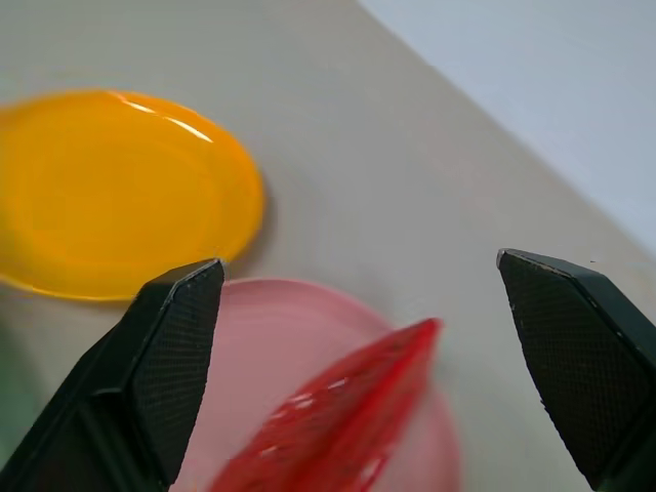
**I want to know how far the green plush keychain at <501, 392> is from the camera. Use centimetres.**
I can't find the green plush keychain in this picture.

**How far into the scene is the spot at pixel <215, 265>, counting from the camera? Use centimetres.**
9.7 centimetres

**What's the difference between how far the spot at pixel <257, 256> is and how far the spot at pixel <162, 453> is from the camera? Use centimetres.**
22.9 centimetres

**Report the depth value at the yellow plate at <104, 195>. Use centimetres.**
30.0 centimetres

